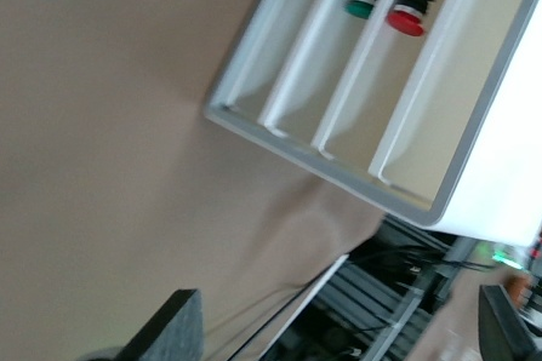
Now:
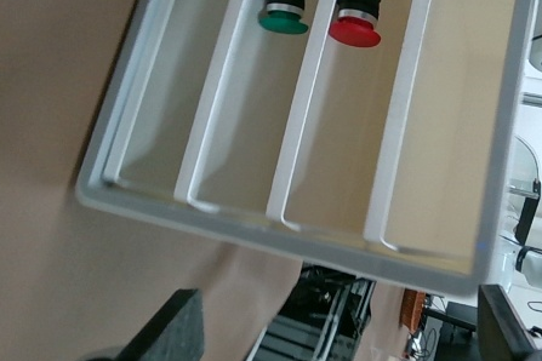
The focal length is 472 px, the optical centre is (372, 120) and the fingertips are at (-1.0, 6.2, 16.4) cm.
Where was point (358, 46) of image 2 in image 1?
[407, 35]
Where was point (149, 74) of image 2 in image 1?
[264, 36]
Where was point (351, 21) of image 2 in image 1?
[402, 14]
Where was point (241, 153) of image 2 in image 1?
[312, 101]
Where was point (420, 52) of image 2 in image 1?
[441, 43]
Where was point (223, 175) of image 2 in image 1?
[298, 115]
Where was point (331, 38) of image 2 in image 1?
[388, 25]
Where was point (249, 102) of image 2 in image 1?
[325, 65]
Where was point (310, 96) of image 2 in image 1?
[360, 65]
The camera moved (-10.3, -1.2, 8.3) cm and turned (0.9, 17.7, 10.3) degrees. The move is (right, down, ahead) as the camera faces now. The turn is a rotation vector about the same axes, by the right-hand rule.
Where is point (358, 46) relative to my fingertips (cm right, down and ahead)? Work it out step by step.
In image 1: (407, 35)
Lens distortion: small
Without the rotation = (407, 35) rotated by (-0.9, -17.7, -10.3) degrees = (244, 49)
Parallax in x = 244 - 358 = -114 px
Pixels from centre = 244 - 372 = -128 px
Depth = (focal length * move right - pixels from centre * move ahead) / parallax = (472 * (-10.3) - (-128) * 8.3) / (-114) = (-4861.6 - (-1062.4)) / (-114) = -3799.2 / (-114) = 33.3 cm
Right of the camera = (x - centre x) * depth / focal length = (358 - 372) * 33.3 / 472 = -1.0 cm
Down from the camera = (y - centre y) * depth / focal length = (46 - 120) * 33.3 / 472 = -5.2 cm
Offset = (right, down, depth) - fingertips = (-1.0, -5.2, 33.3) - (-1.0, 6.2, 16.4) = (0.0, -11.4, 16.9) cm
Between the fingers? no
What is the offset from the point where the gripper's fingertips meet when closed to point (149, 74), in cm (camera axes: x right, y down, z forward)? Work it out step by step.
In image 1: (264, 36)
Lens distortion: small
Without the rotation = (264, 36) rotated by (-0.9, -17.7, -10.3) degrees = (79, 70)
Parallax in x = 79 - 149 = -70 px
Pixels from centre = 79 - 372 = -293 px
Depth = (focal length * move right - pixels from centre * move ahead) / parallax = (472 * (-10.3) - (-293) * 8.3) / (-70) = (-4861.6 - (-2431.9)) / (-70) = -2429.7 / (-70) = 34.7 cm
Right of the camera = (x - centre x) * depth / focal length = (149 - 372) * 34.7 / 472 = -16.4 cm
Down from the camera = (y - centre y) * depth / focal length = (74 - 120) * 34.7 / 472 = -3.4 cm
Offset = (right, down, depth) - fingertips = (-16.4, -3.4, 34.7) - (-1.0, 6.2, 16.4) = (-15.4, -9.6, 18.3) cm
Between the fingers? no
